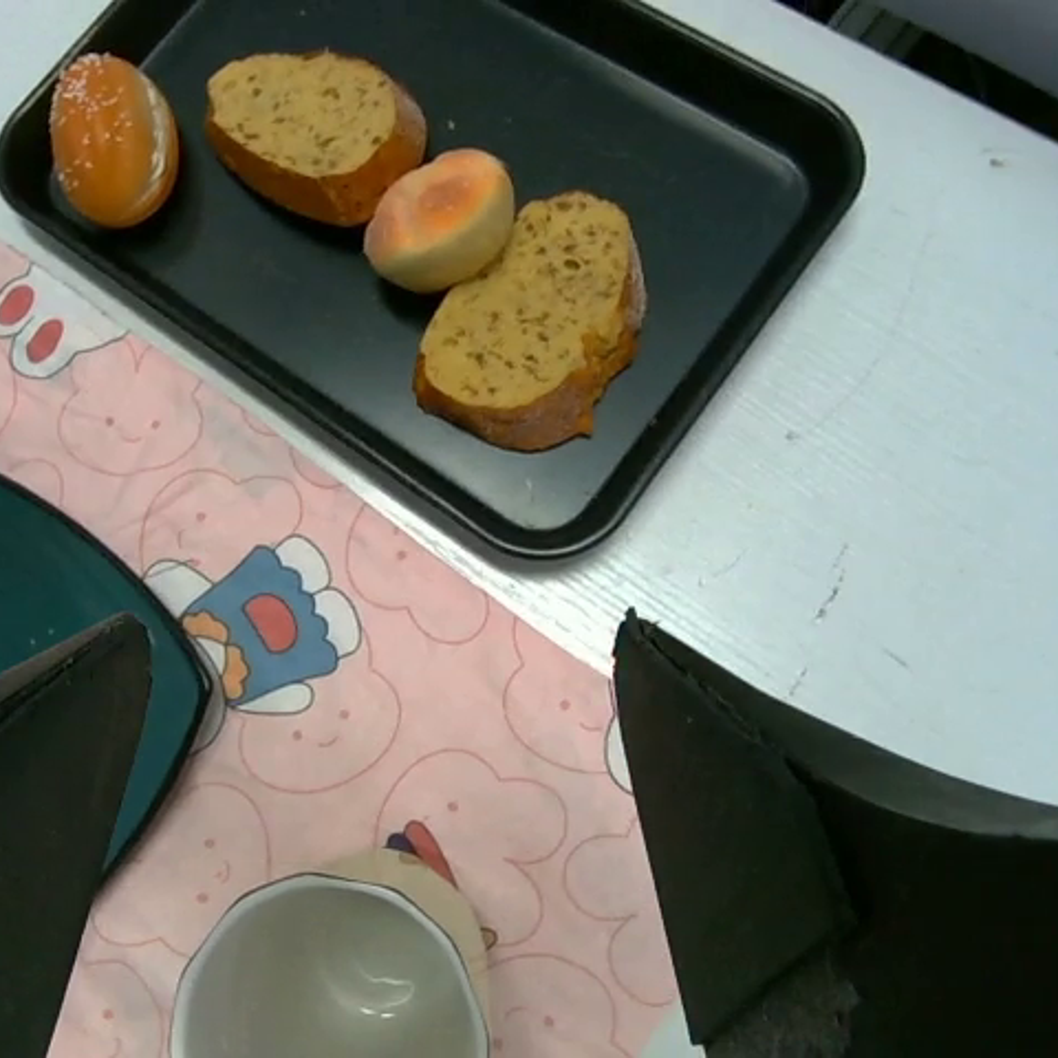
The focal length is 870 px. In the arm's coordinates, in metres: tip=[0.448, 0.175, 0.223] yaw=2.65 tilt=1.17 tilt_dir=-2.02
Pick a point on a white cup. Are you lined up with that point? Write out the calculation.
White cup: pixel (320, 964)
Spot straight below the gripper: (450, 724)
Gap right in the image ≈ -0.042 m
Gap up in the image ≈ -0.083 m
Image right, in the arm's axes = (cos(yaw), sin(yaw)) = (cos(2.65), sin(2.65)) = (-0.882, 0.472)
Image up, in the arm's axes = (-sin(yaw), cos(yaw)) = (-0.472, -0.882)
Move = gap right × image right + gap up × image up = -0.042 × (-0.882, 0.472) + (-0.083) × (-0.472, -0.882) = (0.076, 0.053) m
Target = tip + move = (0.448, 0.175) + (0.076, 0.053) = (0.524, 0.228) m
Length of the move = √(0.076² + 0.053²) = 0.093 m
Lined up (within 0.02 m)? 0.093 ≥ 0.02, so no
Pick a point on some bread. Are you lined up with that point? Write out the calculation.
Bread: pixel (316, 131)
Spot straight below the gripper: (450, 724)
Gap right in the image ≈ -0.055 m
Gap up in the image ≈ 0.249 m
Image right, in the arm's axes = (cos(yaw), sin(yaw)) = (cos(2.65), sin(2.65)) = (-0.882, 0.472)
Image up, in the arm's axes = (-sin(yaw), cos(yaw)) = (-0.472, -0.882)
Move = gap right × image right + gap up × image up = -0.055 × (-0.882, 0.472) + 0.249 × (-0.472, -0.882) = (-0.069, -0.246) m
Target = tip + move = (0.448, 0.175) + (-0.069, -0.246) = (0.379, -0.071) m
Length of the move = √((-0.069)² + (-0.246)²) = 0.255 m
Lined up (within 0.02 m)? 0.255 ≥ 0.02, so no
